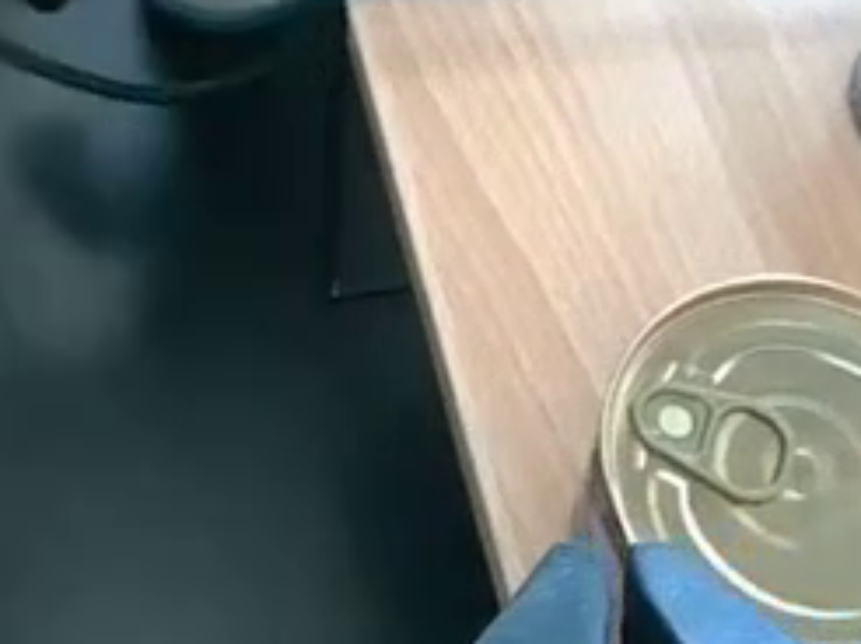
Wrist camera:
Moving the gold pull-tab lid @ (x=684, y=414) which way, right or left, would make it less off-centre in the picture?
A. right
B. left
B
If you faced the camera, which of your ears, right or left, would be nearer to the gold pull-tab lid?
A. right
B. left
B
